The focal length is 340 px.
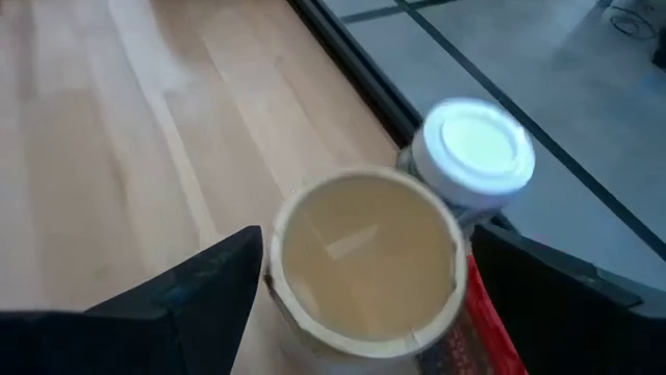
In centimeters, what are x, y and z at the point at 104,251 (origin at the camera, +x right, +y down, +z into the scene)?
(-13.3, 3.7, 19.7)

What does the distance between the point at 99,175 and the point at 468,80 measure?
5.681 ft

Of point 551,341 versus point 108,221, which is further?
point 108,221

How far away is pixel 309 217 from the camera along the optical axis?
106mm

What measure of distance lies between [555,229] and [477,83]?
0.78 m

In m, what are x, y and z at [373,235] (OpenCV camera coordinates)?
(0.013, 0.016, 0.112)

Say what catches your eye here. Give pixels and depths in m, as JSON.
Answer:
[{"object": "red-pink packet", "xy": [487, 328], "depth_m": 0.124}, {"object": "white-lidded jar", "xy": [478, 146], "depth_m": 0.129}]

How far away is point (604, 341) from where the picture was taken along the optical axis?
6.1 cm

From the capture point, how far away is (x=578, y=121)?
161.8 centimetres

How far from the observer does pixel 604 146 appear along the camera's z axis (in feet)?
5.09

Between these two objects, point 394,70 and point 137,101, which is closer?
point 137,101

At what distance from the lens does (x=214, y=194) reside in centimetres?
22.5

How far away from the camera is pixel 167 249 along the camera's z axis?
20.2cm

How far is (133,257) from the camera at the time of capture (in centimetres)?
19.7

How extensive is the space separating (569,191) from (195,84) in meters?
1.56

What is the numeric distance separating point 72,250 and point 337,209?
6.96 inches

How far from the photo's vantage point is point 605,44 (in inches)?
78.52

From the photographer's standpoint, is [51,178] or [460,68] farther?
[460,68]
